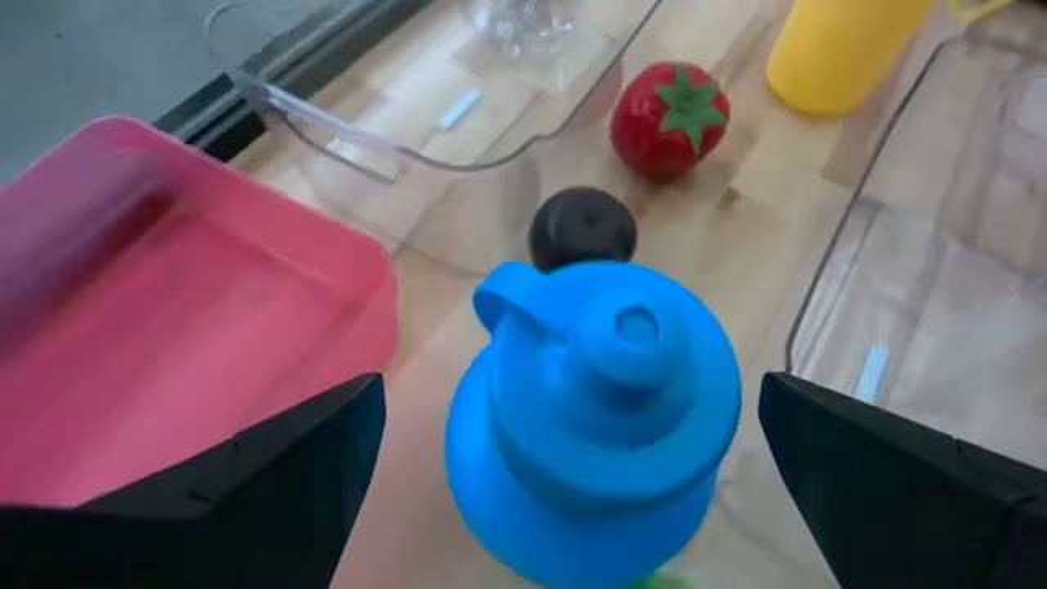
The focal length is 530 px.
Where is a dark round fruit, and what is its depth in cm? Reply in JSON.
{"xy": [583, 226], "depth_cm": 26.5}
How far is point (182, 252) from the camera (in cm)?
30.6
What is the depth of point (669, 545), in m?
0.126
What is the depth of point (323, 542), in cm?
8.2
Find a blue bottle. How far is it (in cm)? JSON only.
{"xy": [597, 403], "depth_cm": 8.5}
